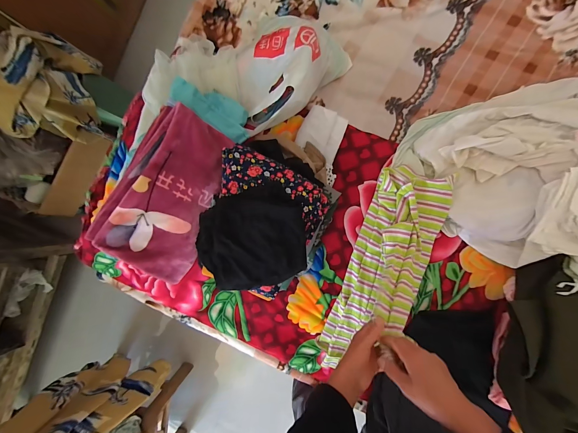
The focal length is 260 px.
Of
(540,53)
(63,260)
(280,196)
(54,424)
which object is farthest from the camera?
(63,260)

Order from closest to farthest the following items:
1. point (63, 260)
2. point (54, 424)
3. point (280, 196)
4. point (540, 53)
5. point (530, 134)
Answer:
point (280, 196), point (530, 134), point (540, 53), point (54, 424), point (63, 260)

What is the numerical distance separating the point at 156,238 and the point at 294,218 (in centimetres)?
30.6

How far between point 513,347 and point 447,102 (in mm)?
582

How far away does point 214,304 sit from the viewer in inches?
26.59

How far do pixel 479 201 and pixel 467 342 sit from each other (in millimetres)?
342

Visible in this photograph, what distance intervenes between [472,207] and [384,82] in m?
0.391

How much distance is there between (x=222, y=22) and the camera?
71.2 cm

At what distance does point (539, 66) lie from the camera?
2.125 feet

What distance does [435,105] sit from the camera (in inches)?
26.61

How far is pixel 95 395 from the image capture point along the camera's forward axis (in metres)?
0.825

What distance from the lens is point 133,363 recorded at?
1.341 meters

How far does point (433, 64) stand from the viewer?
0.679 metres

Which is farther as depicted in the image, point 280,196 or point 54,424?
point 54,424

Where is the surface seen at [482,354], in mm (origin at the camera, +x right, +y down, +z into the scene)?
(449, 320, 597)

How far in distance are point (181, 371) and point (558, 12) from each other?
1.736m

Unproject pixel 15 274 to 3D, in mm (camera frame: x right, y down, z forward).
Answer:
(-1012, 214, 953)

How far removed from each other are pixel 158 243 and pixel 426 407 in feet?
1.786

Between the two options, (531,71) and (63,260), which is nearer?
(531,71)

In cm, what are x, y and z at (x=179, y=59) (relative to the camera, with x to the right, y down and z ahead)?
(-24.3, -35.1, 57.5)

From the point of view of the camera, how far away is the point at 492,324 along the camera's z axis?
59.3 cm

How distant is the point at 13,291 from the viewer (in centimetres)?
101.2

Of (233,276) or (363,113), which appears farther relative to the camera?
(363,113)
